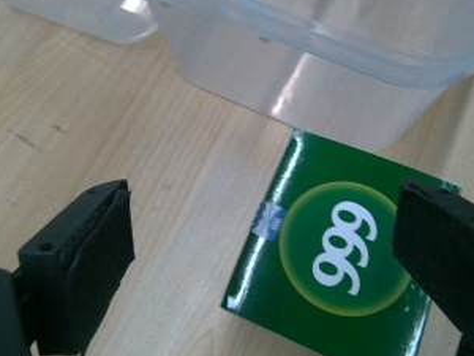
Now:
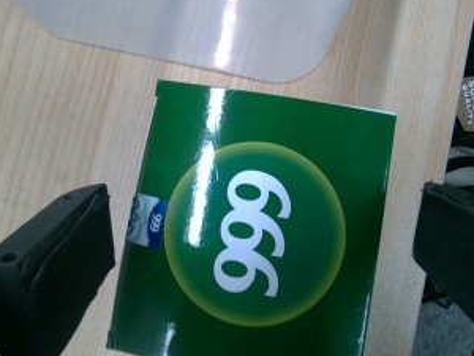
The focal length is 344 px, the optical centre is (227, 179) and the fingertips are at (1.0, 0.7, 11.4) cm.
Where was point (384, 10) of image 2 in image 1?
[449, 116]
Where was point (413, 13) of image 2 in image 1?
[472, 123]
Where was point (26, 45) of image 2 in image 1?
[163, 83]
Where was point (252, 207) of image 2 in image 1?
[348, 227]
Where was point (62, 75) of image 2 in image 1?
[186, 110]
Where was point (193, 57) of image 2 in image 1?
[291, 120]
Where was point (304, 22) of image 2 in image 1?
[383, 113]
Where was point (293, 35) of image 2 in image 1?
[373, 120]
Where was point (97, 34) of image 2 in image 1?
[220, 86]
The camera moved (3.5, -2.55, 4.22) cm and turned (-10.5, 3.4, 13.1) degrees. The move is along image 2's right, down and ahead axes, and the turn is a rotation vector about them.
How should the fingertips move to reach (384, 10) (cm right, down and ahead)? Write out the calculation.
Match in image 1: (449, 116)
Lens distortion: small
Corrected for the turn = (449, 116) rotated by (10.5, -3.4, -13.1) degrees = (407, 3)
Shift in x = 407 - 384 = 23 px
Pixels from centre = 407 - 227 = 180 px
Depth = (focal length * move right - pixels from centre * move ahead) / shift = (344 * 3.5 - 180 * 4.22) / 23 = (1204 - 759.6) / 23 = 444.4 / 23 = 19.3 cm
Right of the camera = (x - centre x) * depth / focal length = (384 - 227) * 19.3 / 344 = 8.8 cm
Down from the camera = (y - centre y) * depth / focal length = (10 - 179) * 19.3 / 344 = -9.5 cm
From the fingertips = (right, down, depth) - fingertips = (8.8, -9.5, 19.3) - (1.0, 0.7, 11.4) = (7.8, -10.2, 7.9) cm
Between the fingers? no
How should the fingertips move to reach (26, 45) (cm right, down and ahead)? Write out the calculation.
Match in image 1: (163, 83)
Lens distortion: small
Corrected for the turn = (163, 83) rotated by (10.5, -3.4, -13.1) degrees = (107, 31)
Shift in x = 107 - 26 = 81 px
Pixels from centre = 107 - 227 = -120 px
Depth = (focal length * move right - pixels from centre * move ahead) / shift = (344 * 3.5 - (-120) * 4.22) / 81 = (1204 - (-506.4)) / 81 = 1710.4 / 81 = 21.1 cm
Right of the camera: about -12.5 cm
Down from the camera: about -8.3 cm
From the fingertips = (right, down, depth) - fingertips = (-12.5, -8.3, 21.1) - (1.0, 0.7, 11.4) = (-13.5, -9.0, 9.7) cm
Between the fingers? no
